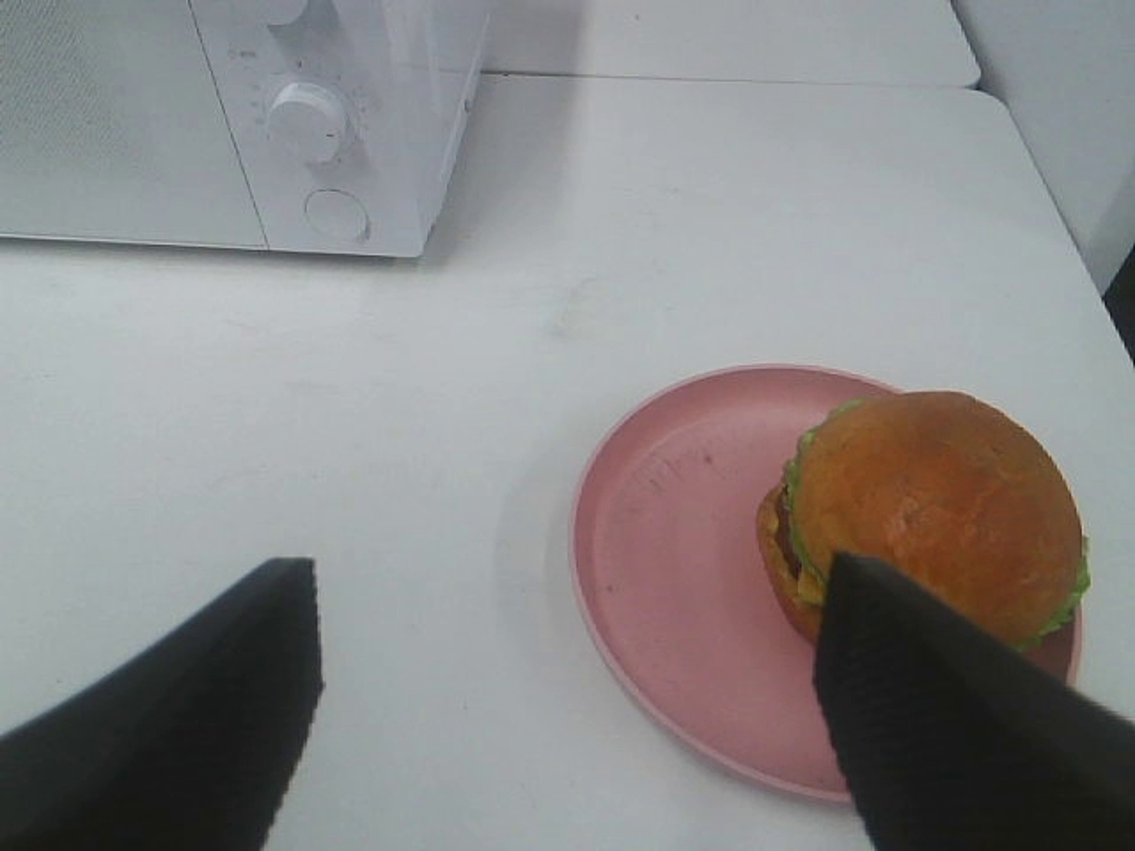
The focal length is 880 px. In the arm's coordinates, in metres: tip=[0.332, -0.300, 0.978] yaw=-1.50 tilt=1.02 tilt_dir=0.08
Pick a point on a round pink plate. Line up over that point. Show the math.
Round pink plate: at (683, 534)
Where the gripper would land: below the image
Error right in the image ≈ 0.059 m
Error up in the image ≈ 0.149 m
Image right, in the arm's axes = (cos(yaw), sin(yaw)) = (cos(-1.50), sin(-1.50)) = (0.071, -0.997)
Image up, in the arm's axes = (-sin(yaw), cos(yaw)) = (0.997, 0.071)
Move = error right * image right + error up * image up = 0.059 * (0.071, -0.997) + 0.149 * (0.997, 0.071) = (0.153, -0.048) m
Goal = tip + move = (0.332, -0.300) + (0.153, -0.048) = (0.485, -0.348) m
Length of the move = sqrt(0.153^2 + (-0.048)^2) = 0.160 m
Lined up to begin with (within 0.02 m)? 0.160 >= 0.02, so no
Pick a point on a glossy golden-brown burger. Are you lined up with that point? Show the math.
Glossy golden-brown burger: at (931, 515)
Where the gripper would land: below the image
Error right in the image ≈ 0.123 m
Error up in the image ≈ 0.098 m
Image right, in the arm's axes = (cos(yaw), sin(yaw)) = (cos(-1.50), sin(-1.50)) = (0.071, -0.997)
Image up, in the arm's axes = (-sin(yaw), cos(yaw)) = (0.997, 0.071)
Move = error right * image right + error up * image up = 0.123 * (0.071, -0.997) + 0.098 * (0.997, 0.071) = (0.106, -0.116) m
Goal = tip + move = (0.332, -0.300) + (0.106, -0.116) = (0.438, -0.416) m
Length of the move = sqrt(0.106^2 + (-0.116)^2) = 0.157 m
Lined up (within 0.02 m)? 0.157 >= 0.02, so no
